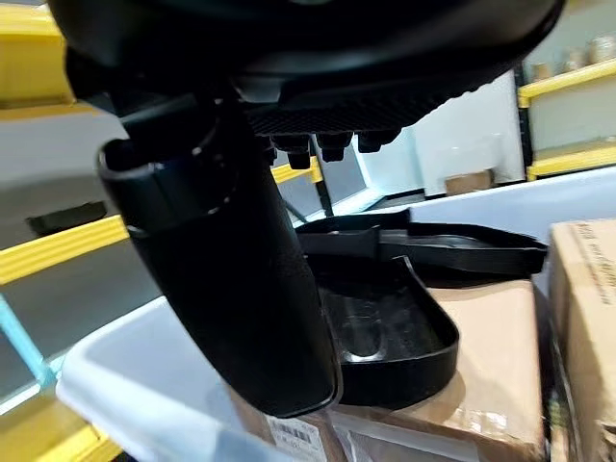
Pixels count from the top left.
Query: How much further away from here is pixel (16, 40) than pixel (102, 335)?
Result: About 0.205 m
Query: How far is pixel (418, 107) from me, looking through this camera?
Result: About 0.066 m
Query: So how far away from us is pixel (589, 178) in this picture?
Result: About 0.274 m
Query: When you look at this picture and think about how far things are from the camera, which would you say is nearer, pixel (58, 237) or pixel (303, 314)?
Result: Pixel (303, 314)
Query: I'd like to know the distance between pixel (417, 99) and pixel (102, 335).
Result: About 0.334 m
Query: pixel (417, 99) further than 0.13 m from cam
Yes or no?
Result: No
